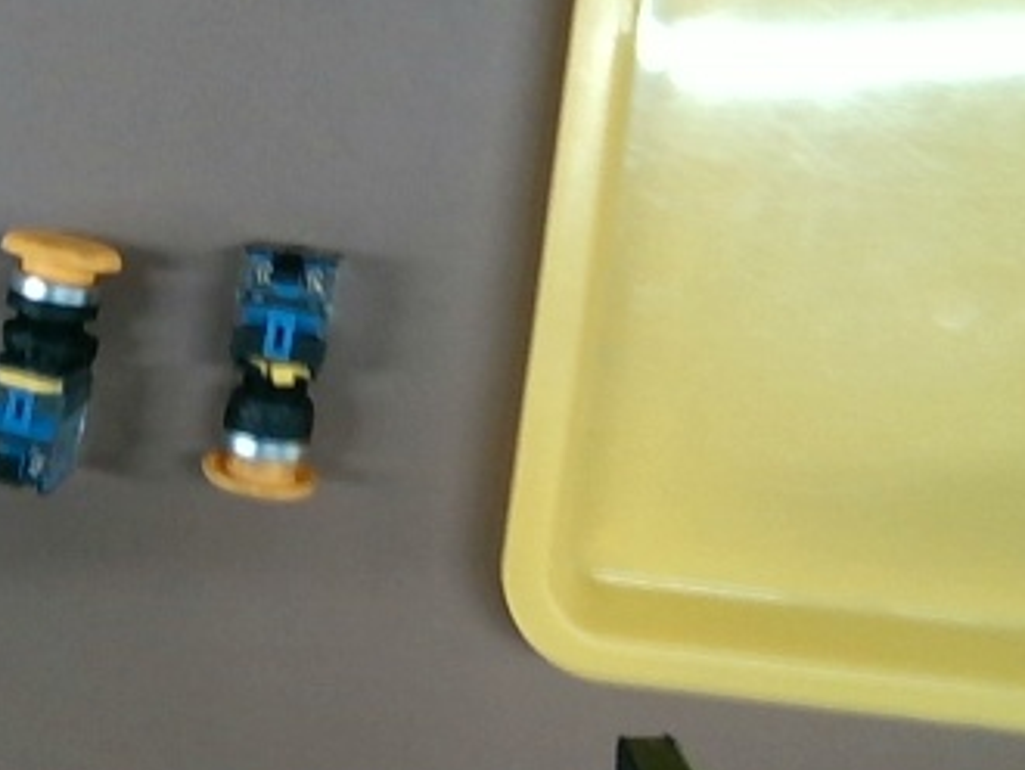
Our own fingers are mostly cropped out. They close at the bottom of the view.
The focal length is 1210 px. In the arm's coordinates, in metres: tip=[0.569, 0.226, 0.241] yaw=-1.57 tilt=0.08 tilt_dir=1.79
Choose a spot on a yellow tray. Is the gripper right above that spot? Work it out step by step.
Yellow tray: pixel (927, 411)
Spot straight below the gripper: (361, 403)
Offset right in the picture ≈ 0.188 m
Offset up in the picture ≈ -0.003 m
Picture right, in the arm's axes = (cos(yaw), sin(yaw)) = (cos(-1.57), sin(-1.57)) = (0.001, -1.000)
Picture up, in the arm's axes = (-sin(yaw), cos(yaw)) = (1.000, 0.001)
Move = offset right * picture right + offset up * picture up = 0.188 * (0.001, -1.000) + (-0.003) * (1.000, 0.001) = (-0.003, -0.188) m
Goal = tip + move = (0.569, 0.226) + (-0.003, -0.188) = (0.566, 0.038) m
Distance to move = sqrt((-0.003)^2 + (-0.188)^2) = 0.188 m
Lined up (within 0.02 m)? 0.188 >= 0.02, so no
